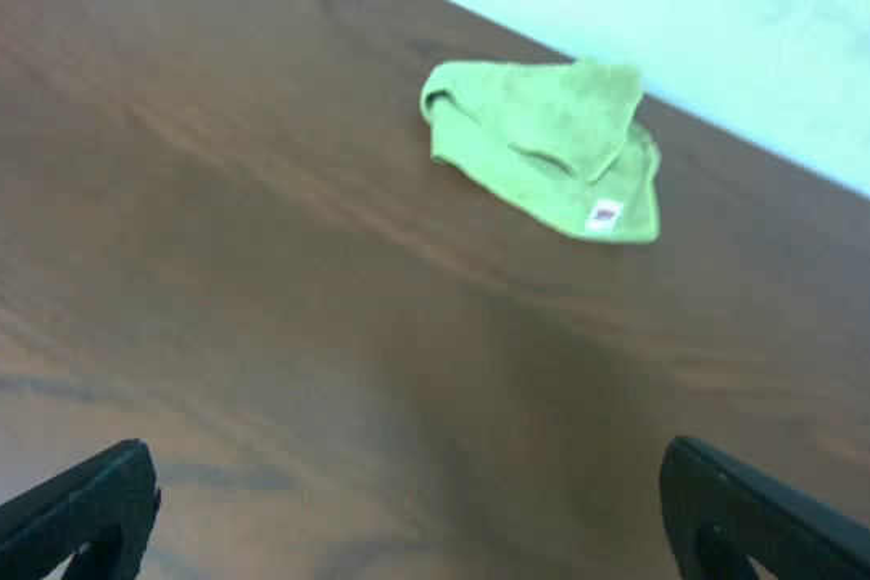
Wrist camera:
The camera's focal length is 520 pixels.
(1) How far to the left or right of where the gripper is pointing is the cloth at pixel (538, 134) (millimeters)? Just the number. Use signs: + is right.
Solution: +122
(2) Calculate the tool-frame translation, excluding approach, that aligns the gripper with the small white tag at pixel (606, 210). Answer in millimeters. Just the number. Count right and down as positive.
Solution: +175, +54
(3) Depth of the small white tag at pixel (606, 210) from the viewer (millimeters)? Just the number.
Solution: 447
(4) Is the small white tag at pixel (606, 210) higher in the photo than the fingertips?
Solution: yes
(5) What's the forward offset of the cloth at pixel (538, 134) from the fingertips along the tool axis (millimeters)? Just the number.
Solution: 413
